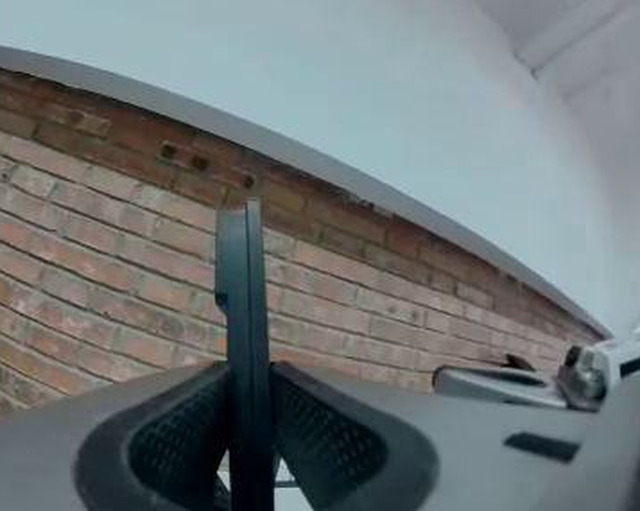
Q: distance camera the handset near (x=242, y=303)
Answer in mm. Digits only.
A: 111
Q: distance camera the point at (x=357, y=171)
Answer in mm. Digits only.
A: 552
Q: distance camera the point at (x=296, y=20)
Answer in mm. Digits only.
A: 539
Q: distance camera the point at (x=348, y=332)
Answer in mm. Digits only.
A: 651
Q: distance camera the point at (x=49, y=339)
Answer in mm. Digits only.
A: 342
